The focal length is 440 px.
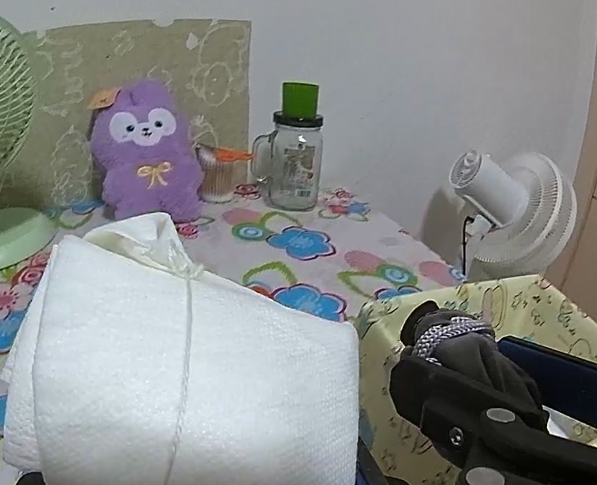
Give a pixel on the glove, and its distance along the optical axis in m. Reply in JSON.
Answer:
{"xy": [471, 348], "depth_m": 0.122}

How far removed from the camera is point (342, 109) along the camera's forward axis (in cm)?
78.7

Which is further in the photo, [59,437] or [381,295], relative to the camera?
[381,295]

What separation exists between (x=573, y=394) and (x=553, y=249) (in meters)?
0.761

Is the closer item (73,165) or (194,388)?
(194,388)

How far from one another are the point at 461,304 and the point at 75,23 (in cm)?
60.5

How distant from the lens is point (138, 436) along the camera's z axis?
2.60 inches

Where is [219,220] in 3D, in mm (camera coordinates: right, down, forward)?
(-108, -31, 600)

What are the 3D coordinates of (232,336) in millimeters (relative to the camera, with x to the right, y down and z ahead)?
(-14, 19, 88)

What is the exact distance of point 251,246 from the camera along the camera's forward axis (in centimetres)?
54.0

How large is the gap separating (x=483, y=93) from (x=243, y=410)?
1.031 m

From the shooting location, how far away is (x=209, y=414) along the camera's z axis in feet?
0.238

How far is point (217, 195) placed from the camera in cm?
66.0

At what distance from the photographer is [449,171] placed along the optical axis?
3.180 ft

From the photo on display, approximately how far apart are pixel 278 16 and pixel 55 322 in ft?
2.322

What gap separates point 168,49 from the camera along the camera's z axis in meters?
0.609

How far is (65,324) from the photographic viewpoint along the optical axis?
0.073m

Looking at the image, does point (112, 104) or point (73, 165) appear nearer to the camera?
point (112, 104)
